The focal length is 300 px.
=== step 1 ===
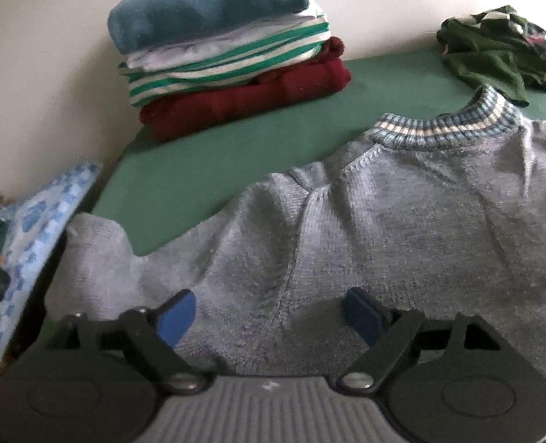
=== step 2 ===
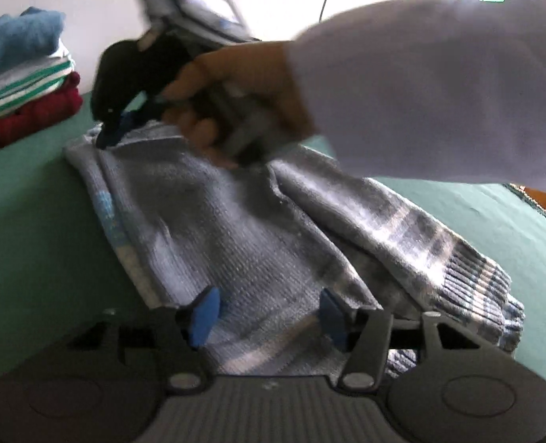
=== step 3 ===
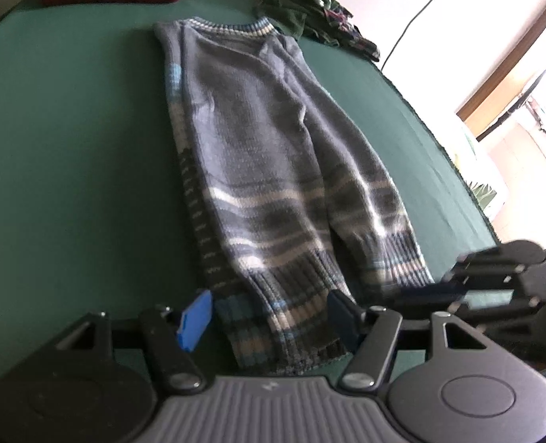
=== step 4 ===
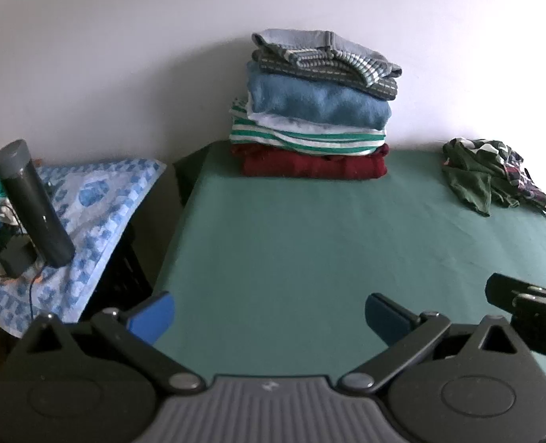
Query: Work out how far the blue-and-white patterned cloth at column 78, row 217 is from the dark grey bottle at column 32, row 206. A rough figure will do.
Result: 16 cm
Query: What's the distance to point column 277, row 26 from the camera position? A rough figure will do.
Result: 48 cm
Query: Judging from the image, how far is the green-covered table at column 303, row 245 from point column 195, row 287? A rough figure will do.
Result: 16 cm
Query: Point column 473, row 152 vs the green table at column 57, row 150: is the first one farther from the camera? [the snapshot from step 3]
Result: Yes
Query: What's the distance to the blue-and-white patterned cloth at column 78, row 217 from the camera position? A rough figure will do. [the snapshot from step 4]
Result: 46 cm
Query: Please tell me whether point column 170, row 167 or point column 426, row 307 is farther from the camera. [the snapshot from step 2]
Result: Point column 170, row 167
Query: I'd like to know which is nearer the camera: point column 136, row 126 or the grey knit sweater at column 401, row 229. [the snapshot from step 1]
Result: The grey knit sweater at column 401, row 229
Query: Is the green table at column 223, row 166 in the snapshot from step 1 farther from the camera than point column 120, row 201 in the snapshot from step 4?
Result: No
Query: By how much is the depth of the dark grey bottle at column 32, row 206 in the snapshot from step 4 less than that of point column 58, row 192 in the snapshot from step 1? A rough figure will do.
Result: 14 cm
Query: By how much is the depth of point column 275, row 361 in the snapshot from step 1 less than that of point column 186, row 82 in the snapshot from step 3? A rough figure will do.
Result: 12 cm
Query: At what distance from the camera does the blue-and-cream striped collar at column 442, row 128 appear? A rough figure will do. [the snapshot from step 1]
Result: 22 cm
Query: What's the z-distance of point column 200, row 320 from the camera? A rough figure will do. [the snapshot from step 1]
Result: 17 cm
